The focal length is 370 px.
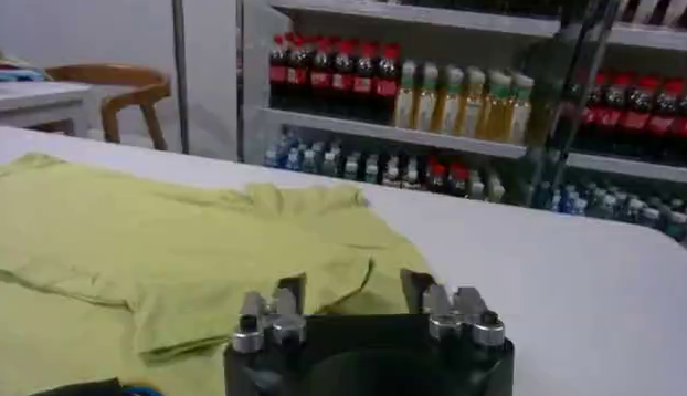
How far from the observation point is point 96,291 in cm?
26.7

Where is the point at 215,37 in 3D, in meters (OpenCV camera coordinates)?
(-0.618, -0.777, 1.785)

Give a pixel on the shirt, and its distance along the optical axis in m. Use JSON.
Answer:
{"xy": [177, 256], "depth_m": 0.318}

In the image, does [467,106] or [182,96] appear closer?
[467,106]

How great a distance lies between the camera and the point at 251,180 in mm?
491

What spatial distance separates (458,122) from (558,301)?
94.4 centimetres

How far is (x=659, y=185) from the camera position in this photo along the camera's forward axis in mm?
1291

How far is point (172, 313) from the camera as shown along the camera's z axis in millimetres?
250

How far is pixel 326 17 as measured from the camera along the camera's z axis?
1430mm

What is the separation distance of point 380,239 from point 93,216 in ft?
0.954

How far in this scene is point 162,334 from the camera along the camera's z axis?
0.231 meters

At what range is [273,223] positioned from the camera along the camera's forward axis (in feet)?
1.272

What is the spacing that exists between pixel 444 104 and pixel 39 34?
2192 mm

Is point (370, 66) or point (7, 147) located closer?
point (7, 147)

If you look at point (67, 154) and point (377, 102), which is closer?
point (67, 154)

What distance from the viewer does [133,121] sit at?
2.031 meters

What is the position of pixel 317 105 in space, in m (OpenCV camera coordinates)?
(-0.087, -0.310, 1.241)

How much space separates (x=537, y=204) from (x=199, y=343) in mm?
1114
